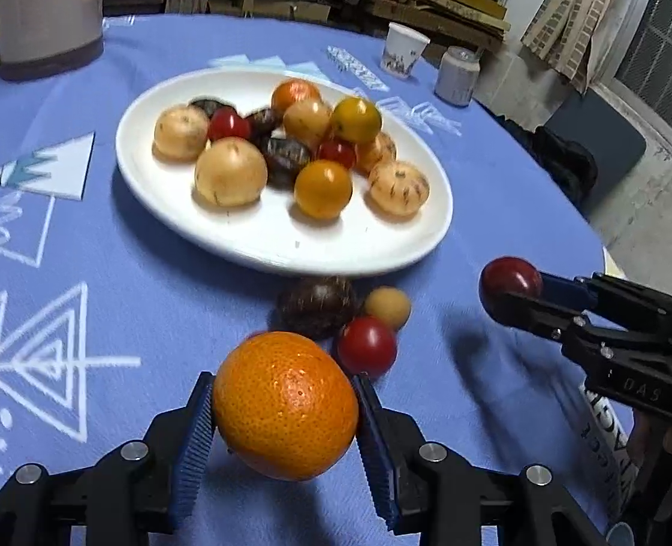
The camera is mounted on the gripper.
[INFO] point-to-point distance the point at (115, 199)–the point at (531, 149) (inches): 52.3
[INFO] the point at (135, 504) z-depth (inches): 2.2
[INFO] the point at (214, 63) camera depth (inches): 15.6
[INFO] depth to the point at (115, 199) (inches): 8.4
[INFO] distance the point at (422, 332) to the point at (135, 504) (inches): 7.7
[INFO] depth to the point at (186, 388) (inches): 6.2
